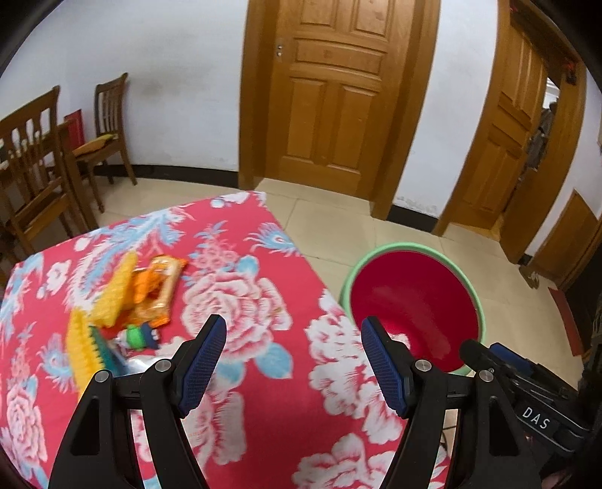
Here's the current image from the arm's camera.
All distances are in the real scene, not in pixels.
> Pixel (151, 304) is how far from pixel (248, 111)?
126.6 centimeters
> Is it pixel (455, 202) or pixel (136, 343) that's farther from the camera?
pixel (455, 202)
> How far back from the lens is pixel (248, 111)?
111.2 centimeters
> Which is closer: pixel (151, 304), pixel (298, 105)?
pixel (151, 304)
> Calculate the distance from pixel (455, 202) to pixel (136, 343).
158.3 centimeters
